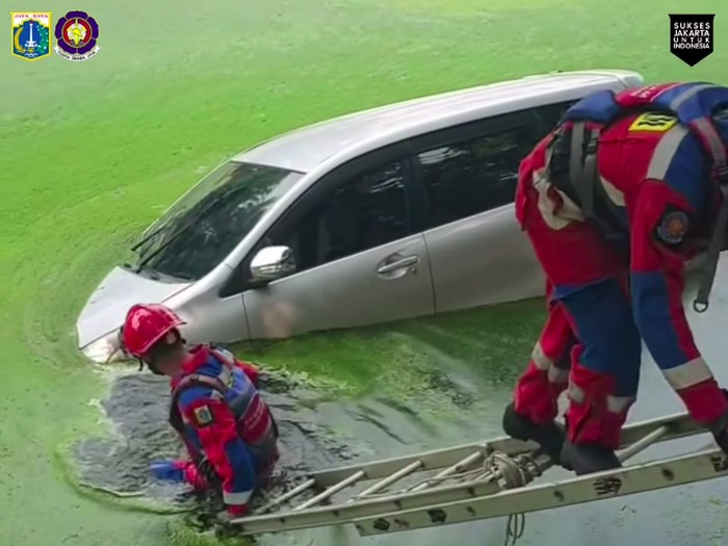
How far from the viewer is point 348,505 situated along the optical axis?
4078 millimetres

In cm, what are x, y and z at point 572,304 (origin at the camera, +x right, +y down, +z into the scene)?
(69, 10, 375)

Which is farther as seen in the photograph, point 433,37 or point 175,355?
point 433,37

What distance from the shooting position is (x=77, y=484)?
540 cm

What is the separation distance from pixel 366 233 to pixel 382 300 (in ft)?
1.31

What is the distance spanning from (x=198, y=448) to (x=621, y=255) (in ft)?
6.36

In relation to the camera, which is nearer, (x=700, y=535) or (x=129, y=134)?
(x=700, y=535)

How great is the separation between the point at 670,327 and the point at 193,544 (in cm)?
239

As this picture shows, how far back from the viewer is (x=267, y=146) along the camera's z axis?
721 centimetres

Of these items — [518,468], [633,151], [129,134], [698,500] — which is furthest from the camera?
[129,134]

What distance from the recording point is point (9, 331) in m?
7.27

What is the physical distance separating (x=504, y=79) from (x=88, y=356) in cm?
690

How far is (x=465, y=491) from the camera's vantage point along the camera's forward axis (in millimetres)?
3955

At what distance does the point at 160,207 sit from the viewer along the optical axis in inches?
369

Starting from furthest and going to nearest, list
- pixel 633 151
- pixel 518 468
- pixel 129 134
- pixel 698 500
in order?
pixel 129 134
pixel 698 500
pixel 518 468
pixel 633 151

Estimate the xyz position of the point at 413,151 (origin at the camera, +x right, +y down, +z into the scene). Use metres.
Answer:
(0.30, -0.73, 6.83)

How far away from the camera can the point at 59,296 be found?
7613mm

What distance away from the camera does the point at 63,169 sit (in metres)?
10.2

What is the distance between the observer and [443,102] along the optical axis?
7.31 meters

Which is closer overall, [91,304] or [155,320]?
[155,320]

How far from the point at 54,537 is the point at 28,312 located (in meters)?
2.74

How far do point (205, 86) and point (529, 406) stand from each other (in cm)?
871

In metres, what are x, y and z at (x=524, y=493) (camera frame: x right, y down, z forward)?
(0.52, 0.71, 3.67)
